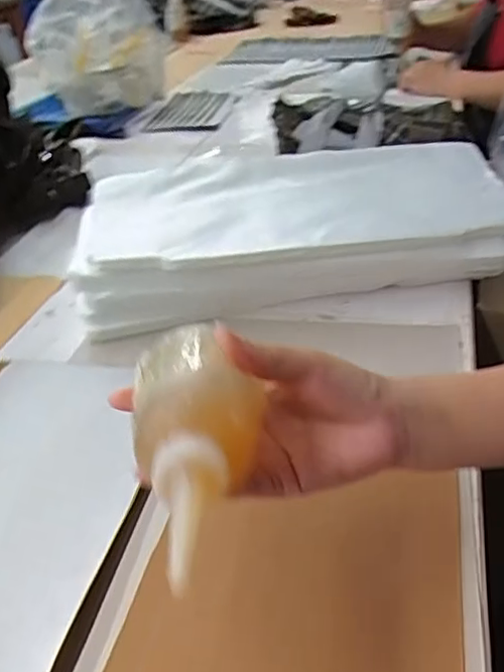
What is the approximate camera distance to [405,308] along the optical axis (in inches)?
23.37

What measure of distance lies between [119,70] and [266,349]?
41.59 inches

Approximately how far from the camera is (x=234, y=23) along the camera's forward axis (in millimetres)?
2174

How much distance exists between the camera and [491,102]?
50.44 inches

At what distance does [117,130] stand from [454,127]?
0.589 meters

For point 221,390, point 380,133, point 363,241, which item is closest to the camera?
point 221,390

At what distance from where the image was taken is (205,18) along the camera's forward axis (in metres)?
2.020

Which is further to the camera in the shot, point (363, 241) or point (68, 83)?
point (68, 83)

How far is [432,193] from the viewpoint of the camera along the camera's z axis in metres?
0.646

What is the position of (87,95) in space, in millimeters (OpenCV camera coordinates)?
(-304, -441, 1196)

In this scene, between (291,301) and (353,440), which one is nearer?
(353,440)

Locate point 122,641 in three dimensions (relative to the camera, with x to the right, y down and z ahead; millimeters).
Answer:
(-71, 166, 312)

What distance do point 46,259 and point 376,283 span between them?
444 mm

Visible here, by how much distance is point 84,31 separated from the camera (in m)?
1.119

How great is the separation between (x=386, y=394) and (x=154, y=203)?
14.99 inches

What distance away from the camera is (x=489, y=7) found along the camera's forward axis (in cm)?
146.8

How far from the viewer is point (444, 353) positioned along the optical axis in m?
0.634

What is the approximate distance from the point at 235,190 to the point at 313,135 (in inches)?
10.79

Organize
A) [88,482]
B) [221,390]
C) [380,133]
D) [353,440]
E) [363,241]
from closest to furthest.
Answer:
[221,390]
[353,440]
[88,482]
[363,241]
[380,133]

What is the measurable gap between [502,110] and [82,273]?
63.9 cm

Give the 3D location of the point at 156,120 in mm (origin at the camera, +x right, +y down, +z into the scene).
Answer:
(-179, -403, 1209)

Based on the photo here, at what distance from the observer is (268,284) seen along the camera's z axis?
58.5cm

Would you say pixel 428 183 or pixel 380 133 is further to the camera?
pixel 380 133
